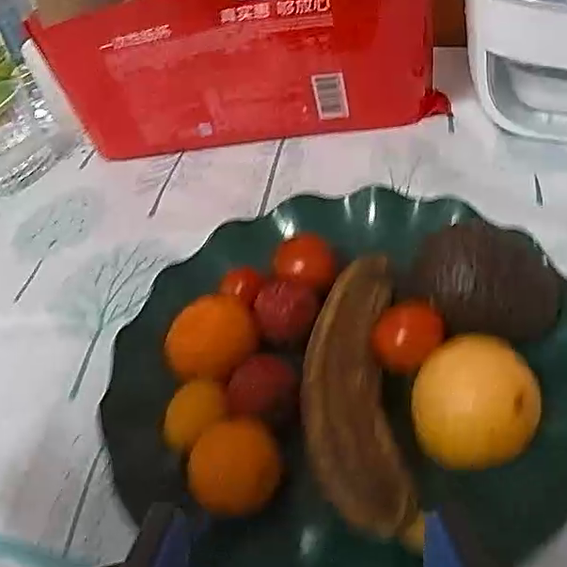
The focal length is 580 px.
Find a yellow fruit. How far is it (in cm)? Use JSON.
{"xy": [478, 401], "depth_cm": 21.3}
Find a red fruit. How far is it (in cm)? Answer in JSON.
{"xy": [284, 307], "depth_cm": 28.1}
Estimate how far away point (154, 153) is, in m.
0.440
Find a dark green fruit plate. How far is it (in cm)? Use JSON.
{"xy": [294, 558], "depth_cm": 22.4}
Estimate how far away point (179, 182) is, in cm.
41.4
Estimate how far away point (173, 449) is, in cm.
26.1
